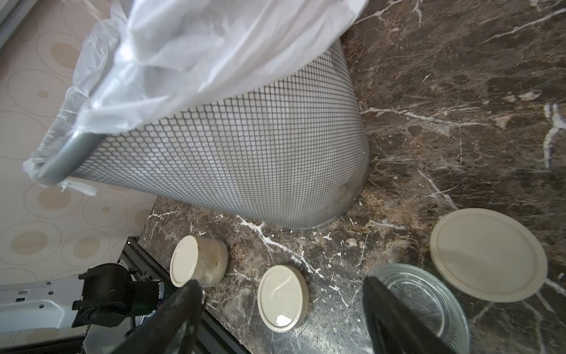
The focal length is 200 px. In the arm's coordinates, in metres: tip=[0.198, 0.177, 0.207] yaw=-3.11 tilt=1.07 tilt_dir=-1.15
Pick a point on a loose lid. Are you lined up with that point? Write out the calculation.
Loose lid: at (486, 250)
Going straight down, the gripper lands at: (374, 289)
Gap right in the image ~ 0.110 m
Gap up in the image ~ 0.031 m
Image right, in the arm's axes = (cos(yaw), sin(yaw)) = (cos(-3.11), sin(-3.11)) = (-1.000, -0.032)
Image up, in the arm's axes = (-sin(yaw), cos(yaw)) = (0.032, -1.000)
Move = gap right * image right + gap up * image up = 0.110 * (-1.000, -0.032) + 0.031 * (0.032, -1.000) = (-0.109, -0.035) m
Goal = tip + move = (0.198, 0.177) + (-0.109, -0.035) = (0.089, 0.142) m
Distance to move = sqrt((-0.109)**2 + (-0.035)**2) = 0.114 m
Lined up (within 0.02 m)? 0.114 >= 0.02, so no
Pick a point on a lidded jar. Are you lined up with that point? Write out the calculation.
Lidded jar: at (198, 260)
Going straight down, the gripper lands at: (374, 289)
Gap right in the image ~ -0.252 m
Gap up in the image ~ 0.036 m
Image right, in the arm's axes = (cos(yaw), sin(yaw)) = (cos(-3.11), sin(-3.11)) = (-1.000, -0.032)
Image up, in the arm's axes = (-sin(yaw), cos(yaw)) = (0.032, -1.000)
Move = gap right * image right + gap up * image up = -0.252 * (-1.000, -0.032) + 0.036 * (0.032, -1.000) = (0.253, -0.028) m
Goal = tip + move = (0.198, 0.177) + (0.253, -0.028) = (0.451, 0.149) m
Distance to move = sqrt(0.253**2 + (-0.028)**2) = 0.255 m
Lined up (within 0.02 m)? 0.255 >= 0.02, so no
